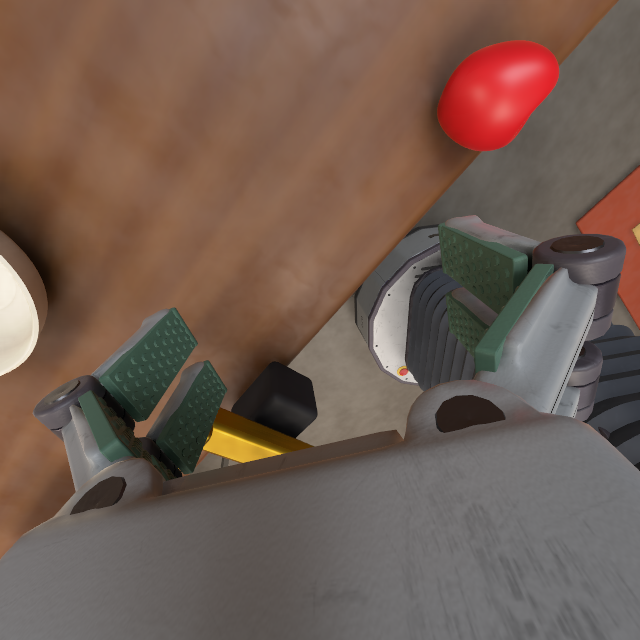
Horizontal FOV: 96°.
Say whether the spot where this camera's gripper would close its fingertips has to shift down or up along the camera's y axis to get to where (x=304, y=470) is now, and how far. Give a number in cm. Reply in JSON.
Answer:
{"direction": "down", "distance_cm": 2.0}

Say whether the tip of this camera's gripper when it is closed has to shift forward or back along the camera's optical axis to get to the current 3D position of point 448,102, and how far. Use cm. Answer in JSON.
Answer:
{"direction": "forward", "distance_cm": 7.0}

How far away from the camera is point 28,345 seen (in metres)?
0.22

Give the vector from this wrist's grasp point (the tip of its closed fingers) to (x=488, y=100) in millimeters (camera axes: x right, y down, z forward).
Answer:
(108, -139, 54)

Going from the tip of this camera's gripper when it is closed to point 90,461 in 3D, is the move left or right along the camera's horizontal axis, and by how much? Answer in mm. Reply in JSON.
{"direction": "left", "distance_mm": 44}

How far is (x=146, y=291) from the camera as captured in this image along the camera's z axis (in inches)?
10.34

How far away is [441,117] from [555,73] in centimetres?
6.5

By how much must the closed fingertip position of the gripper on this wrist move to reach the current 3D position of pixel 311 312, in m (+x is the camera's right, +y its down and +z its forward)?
(-0.008, -0.007, 0.170)

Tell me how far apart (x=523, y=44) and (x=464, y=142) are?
55 millimetres

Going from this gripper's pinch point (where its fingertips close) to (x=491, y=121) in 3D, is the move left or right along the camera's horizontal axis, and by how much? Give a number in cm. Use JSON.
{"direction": "right", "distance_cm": 11.4}

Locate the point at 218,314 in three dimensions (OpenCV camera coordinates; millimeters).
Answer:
(-101, -5, 285)

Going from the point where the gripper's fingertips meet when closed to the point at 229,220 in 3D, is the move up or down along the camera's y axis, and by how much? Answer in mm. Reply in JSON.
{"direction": "up", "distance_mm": 84}

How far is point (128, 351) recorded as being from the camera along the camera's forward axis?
97 millimetres

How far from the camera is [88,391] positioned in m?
0.08

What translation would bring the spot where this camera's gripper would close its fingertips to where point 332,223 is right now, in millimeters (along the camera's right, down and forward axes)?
(13, -86, 128)

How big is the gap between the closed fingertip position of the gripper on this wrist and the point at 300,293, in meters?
0.16

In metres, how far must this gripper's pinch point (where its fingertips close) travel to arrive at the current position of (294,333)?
0.18

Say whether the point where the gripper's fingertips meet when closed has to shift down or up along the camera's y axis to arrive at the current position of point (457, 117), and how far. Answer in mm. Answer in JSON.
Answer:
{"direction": "up", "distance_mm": 140}

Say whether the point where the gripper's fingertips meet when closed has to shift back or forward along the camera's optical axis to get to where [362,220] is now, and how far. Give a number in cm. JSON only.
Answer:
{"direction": "forward", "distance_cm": 13.0}

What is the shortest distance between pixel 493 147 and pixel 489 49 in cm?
5.6
